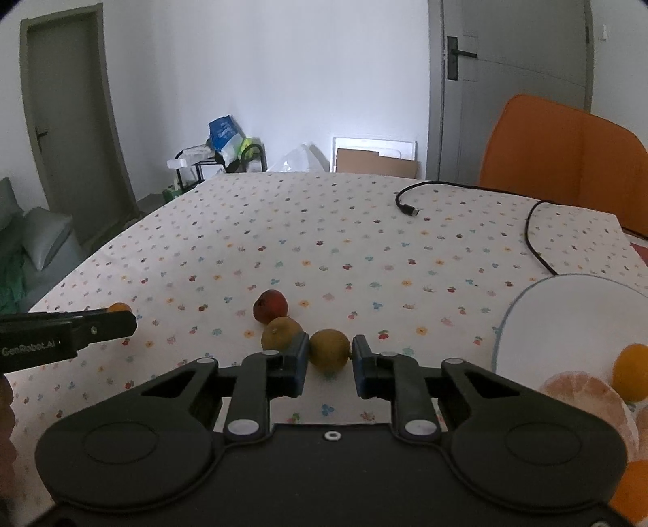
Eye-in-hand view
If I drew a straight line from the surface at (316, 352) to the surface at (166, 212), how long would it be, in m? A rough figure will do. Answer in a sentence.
The actual distance between the surface at (316, 352) and the surface at (166, 212) is close to 0.36 meters.
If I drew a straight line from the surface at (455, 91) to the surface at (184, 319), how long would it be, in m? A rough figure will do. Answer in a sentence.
The actual distance between the surface at (455, 91) and the surface at (184, 319) is close to 1.53 meters.
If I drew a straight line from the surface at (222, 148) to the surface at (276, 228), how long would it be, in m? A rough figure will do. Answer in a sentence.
The actual distance between the surface at (222, 148) and the surface at (276, 228) is close to 1.58 meters.
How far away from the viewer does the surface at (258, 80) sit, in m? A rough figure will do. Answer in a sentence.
In camera coordinates, the surface at (258, 80) has a depth of 1.51 meters.
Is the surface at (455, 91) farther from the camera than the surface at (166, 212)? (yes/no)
Yes.
